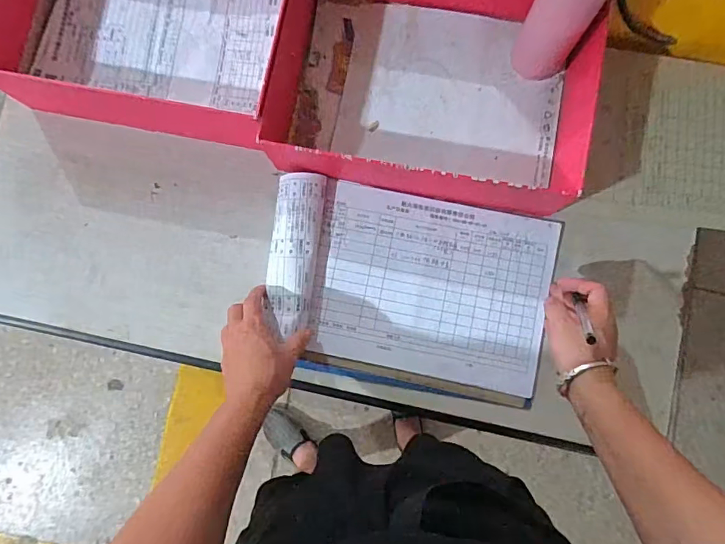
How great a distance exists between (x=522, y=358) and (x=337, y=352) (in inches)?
8.67

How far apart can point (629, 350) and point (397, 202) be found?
333 millimetres

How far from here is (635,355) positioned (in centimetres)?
56.3

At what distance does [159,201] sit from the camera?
0.602 m

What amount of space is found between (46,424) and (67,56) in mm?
1092

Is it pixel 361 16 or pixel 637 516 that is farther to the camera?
pixel 361 16

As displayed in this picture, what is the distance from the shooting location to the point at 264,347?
0.479 meters

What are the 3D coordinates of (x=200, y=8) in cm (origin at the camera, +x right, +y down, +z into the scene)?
(-20.6, -33.6, 60.0)

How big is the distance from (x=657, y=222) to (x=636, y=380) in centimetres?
19.1

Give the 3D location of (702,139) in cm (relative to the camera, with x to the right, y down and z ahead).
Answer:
(41.3, -16.1, 57.0)

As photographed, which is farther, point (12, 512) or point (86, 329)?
point (12, 512)

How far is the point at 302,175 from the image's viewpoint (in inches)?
22.39

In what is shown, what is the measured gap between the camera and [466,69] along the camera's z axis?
59.5 cm

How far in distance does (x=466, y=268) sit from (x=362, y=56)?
30.2 centimetres

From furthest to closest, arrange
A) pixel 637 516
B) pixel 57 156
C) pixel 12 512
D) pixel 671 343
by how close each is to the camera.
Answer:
pixel 12 512 → pixel 57 156 → pixel 671 343 → pixel 637 516

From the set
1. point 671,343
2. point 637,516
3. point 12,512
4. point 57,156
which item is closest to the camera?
point 637,516

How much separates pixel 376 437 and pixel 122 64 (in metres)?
1.000

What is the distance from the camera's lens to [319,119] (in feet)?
1.934

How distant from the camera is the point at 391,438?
1.211 metres

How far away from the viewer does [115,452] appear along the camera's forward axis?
4.205 feet

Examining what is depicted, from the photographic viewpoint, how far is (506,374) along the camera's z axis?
55.6 cm

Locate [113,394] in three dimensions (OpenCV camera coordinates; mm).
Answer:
(-689, 338, 1299)
